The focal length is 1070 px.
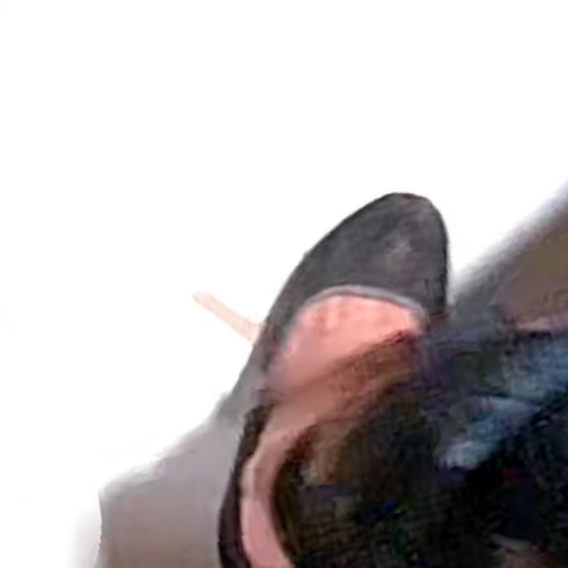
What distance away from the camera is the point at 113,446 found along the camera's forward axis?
0.66 meters

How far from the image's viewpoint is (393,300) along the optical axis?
622 millimetres

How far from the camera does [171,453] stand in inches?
25.99

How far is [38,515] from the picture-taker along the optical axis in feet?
2.16

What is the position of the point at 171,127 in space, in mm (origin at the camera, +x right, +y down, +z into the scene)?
(-73, -102, 698)

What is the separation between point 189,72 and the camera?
702 millimetres

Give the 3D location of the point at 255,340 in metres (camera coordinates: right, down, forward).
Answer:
(-0.017, 0.033, 0.658)

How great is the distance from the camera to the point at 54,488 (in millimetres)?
659

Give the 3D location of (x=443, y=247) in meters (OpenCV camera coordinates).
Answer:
(0.096, -0.022, 0.641)

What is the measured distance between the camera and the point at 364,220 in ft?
2.09

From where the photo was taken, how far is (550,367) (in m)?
0.27

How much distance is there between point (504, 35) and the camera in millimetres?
676
